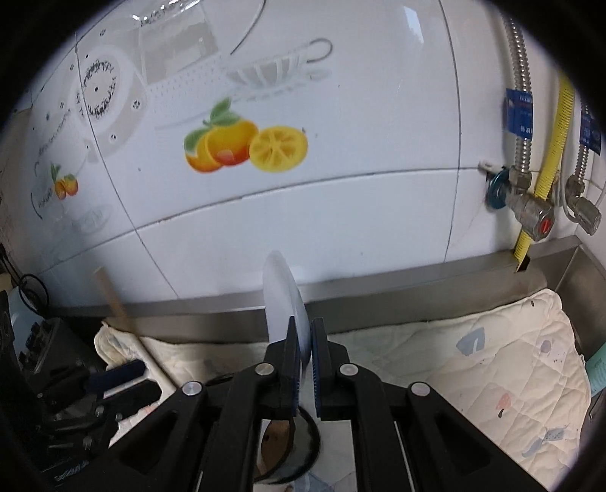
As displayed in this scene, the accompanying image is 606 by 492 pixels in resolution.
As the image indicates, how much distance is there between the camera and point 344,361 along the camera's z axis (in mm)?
88

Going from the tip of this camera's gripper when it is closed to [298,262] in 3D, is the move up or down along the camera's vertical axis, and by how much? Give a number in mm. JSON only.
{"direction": "up", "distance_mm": 36}

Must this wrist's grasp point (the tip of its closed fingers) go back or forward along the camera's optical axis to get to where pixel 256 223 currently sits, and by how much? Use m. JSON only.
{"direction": "forward", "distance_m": 0.076}

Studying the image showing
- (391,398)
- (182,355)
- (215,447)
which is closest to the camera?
(215,447)

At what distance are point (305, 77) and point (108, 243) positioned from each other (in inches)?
11.17

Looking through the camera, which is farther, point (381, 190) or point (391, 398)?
point (381, 190)

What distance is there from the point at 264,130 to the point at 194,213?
0.100 meters

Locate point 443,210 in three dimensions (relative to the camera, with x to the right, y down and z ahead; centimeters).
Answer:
(13.4, -4.9, 19.1)

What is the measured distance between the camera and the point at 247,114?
0.143 metres

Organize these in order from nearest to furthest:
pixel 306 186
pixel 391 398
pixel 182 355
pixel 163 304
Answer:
pixel 391 398 → pixel 306 186 → pixel 163 304 → pixel 182 355

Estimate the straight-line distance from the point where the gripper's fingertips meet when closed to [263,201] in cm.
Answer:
11.3

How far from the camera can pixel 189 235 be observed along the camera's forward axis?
0.211 metres

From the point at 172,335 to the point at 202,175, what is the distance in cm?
23.1

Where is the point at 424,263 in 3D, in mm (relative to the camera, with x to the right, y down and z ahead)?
(133, 2, 232)

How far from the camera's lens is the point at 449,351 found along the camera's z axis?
0.231 meters

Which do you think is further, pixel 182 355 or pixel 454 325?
pixel 182 355

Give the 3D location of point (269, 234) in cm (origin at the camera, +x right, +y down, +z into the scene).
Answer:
(-3.2, -2.5, 21.2)

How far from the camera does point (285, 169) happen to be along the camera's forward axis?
17.3 centimetres

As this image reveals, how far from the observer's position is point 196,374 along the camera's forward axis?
0.296 m

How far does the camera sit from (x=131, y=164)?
6.27 inches

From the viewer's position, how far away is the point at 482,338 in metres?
0.220

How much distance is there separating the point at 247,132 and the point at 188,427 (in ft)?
0.588

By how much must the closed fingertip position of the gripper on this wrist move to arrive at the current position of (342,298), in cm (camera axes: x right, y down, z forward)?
(3.7, 0.0, 9.9)

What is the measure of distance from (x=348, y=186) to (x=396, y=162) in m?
0.046

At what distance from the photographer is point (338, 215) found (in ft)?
0.652

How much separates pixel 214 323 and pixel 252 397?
215mm

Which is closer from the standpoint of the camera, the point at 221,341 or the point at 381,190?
the point at 381,190
